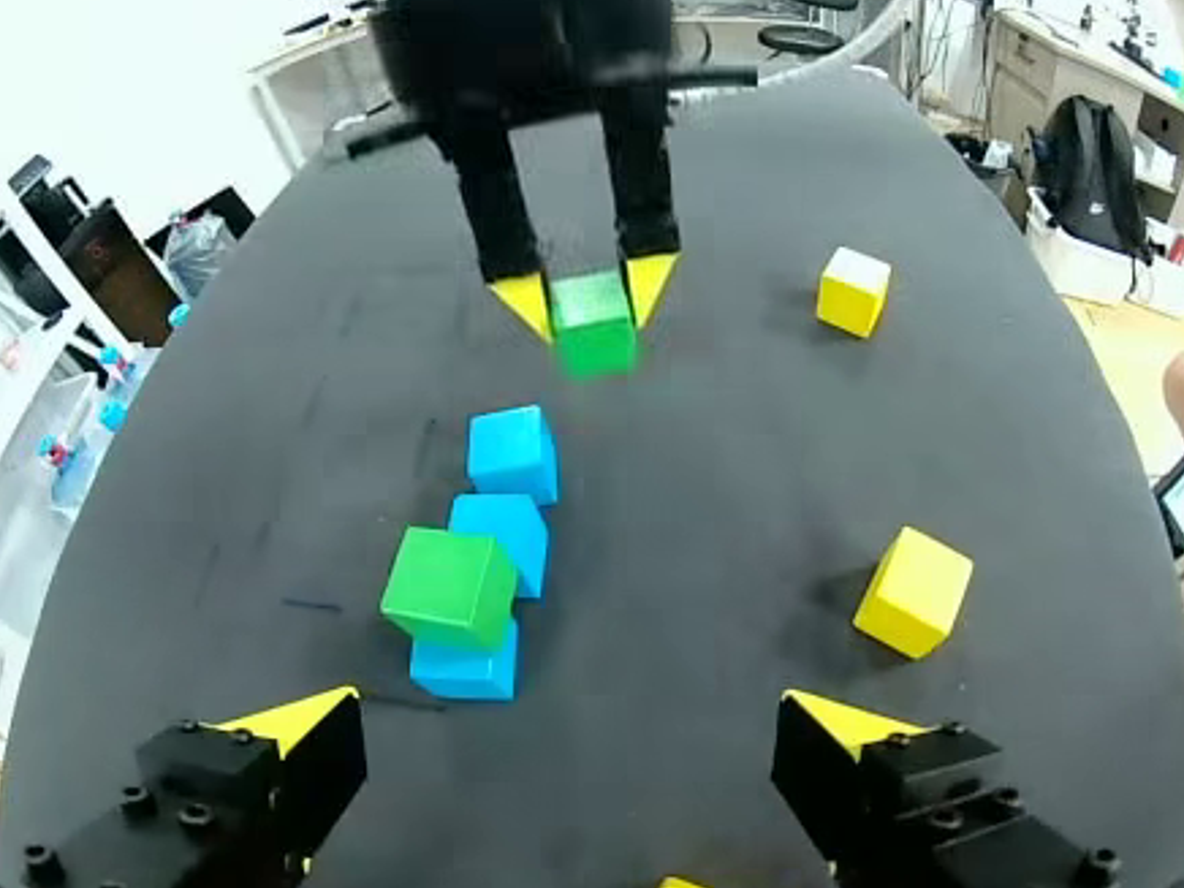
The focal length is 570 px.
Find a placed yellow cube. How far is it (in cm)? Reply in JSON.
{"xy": [856, 281], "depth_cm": 23.7}
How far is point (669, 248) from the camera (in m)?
0.191
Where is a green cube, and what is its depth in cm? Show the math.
Location: (452, 585)
Opposite edges: (389, 576), (512, 598)
Size in pixels = √((512 − 389)² + (598 − 576)²) = 125 px
Real size ≈ 3.9 cm
Depth = focal length × real size ÷ size in pixels = 570 × 3.9 ÷ 125 = 17.8 cm
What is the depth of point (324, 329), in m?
0.346
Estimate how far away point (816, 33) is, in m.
1.396
